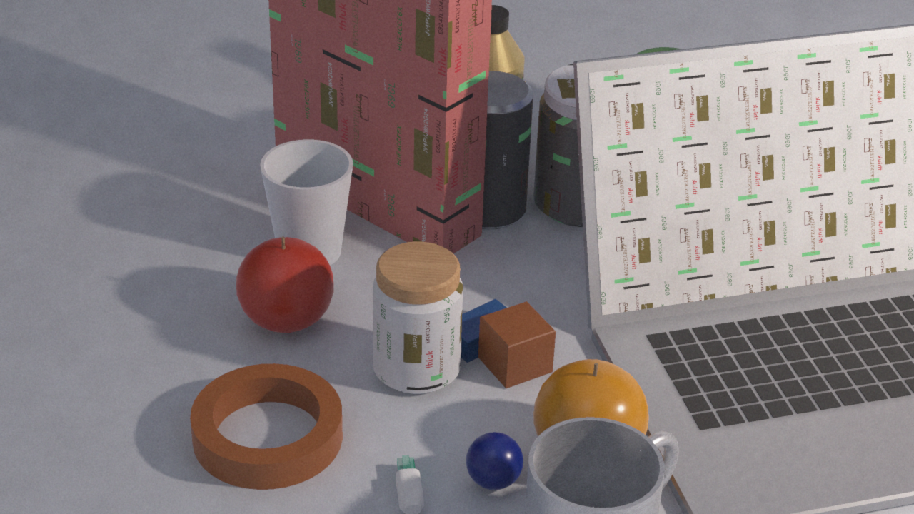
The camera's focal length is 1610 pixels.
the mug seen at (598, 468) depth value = 1.08 m
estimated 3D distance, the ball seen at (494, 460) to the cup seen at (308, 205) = 0.29 m
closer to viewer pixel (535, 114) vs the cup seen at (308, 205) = the cup seen at (308, 205)
